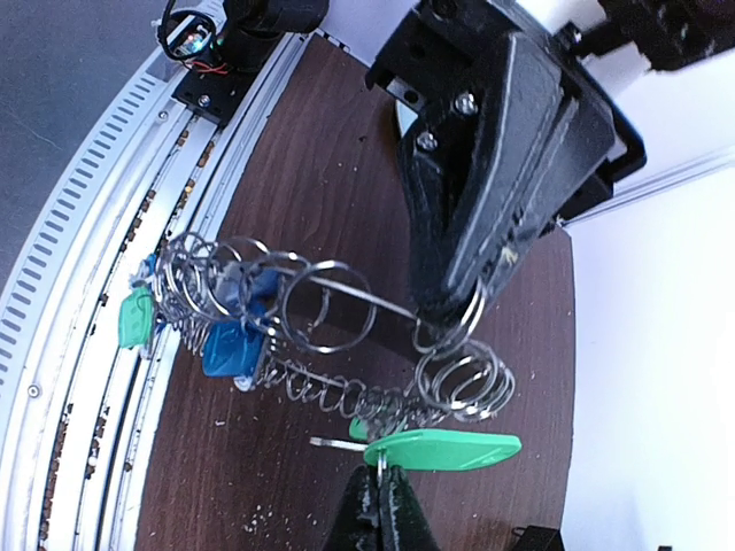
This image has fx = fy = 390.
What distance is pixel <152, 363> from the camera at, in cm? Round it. 28 centimetres
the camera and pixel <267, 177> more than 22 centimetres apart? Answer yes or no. yes
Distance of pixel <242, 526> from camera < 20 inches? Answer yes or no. yes
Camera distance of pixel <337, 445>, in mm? 359 millimetres
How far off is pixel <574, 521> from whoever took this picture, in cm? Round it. 56 centimetres
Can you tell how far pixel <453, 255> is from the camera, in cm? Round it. 8 centimetres
